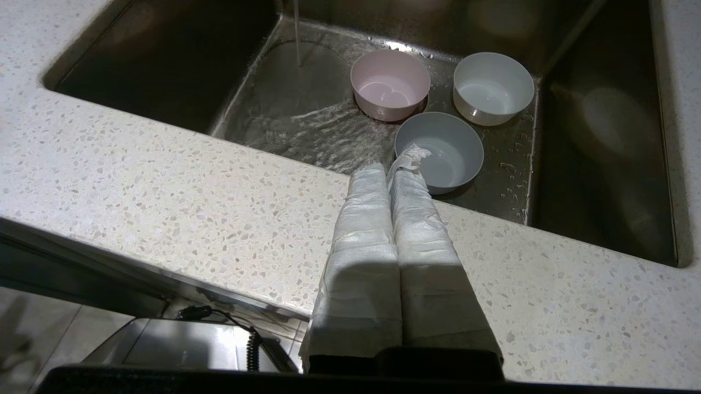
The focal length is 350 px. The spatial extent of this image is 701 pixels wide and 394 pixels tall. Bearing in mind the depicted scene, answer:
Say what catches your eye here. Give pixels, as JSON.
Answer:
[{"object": "pink bowl", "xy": [390, 84]}, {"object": "steel sink", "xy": [296, 125]}, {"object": "cable", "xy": [252, 351]}, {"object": "white bowl", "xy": [493, 87]}, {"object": "pale bluish bowl", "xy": [441, 150]}]

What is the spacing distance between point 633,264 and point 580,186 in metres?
0.195

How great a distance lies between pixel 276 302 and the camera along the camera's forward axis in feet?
0.690

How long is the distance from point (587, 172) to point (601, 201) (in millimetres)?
55

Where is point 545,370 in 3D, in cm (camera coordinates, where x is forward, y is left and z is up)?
(20.0, -11.0, -9.8)

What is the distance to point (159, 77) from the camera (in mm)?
410

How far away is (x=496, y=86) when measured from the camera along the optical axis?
573 mm

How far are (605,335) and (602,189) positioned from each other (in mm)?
205

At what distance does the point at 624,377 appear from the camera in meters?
0.199

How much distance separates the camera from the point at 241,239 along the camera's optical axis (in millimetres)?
229

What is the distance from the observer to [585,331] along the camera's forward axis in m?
0.211

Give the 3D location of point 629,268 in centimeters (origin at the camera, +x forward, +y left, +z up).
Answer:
(23.0, -18.2, -4.6)

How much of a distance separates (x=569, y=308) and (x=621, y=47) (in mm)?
346

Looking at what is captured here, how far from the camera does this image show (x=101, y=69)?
33.2 centimetres

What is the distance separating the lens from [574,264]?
0.232 metres
